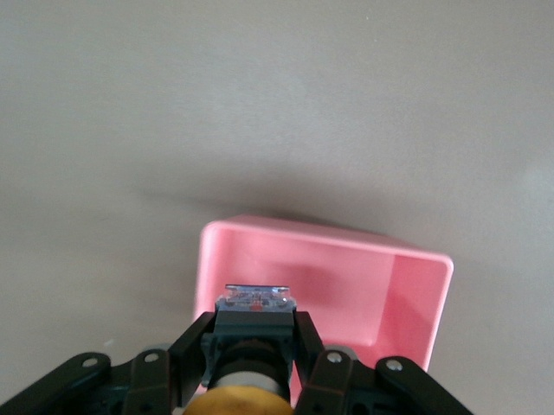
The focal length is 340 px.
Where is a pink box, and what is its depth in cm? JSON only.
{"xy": [372, 290], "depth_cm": 26.6}
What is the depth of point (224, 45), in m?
0.240
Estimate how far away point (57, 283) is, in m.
0.272
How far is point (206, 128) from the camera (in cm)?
25.0
